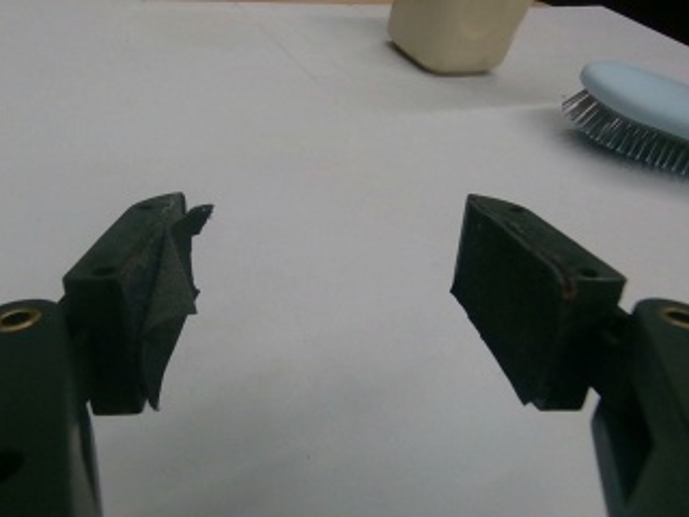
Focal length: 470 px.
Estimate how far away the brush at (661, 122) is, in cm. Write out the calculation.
Physical size ≈ 5.4 cm
Edge pixels: (646, 162), (677, 82)
Apparent size = √((677 - 646)² + (162 - 82)²) = 86 px
Depth = focal length · physical size / apparent size = 470 · 5.4 / 86 = 29.5 cm
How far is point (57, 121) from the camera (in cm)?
23.6
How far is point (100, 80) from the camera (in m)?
0.273
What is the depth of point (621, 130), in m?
0.301
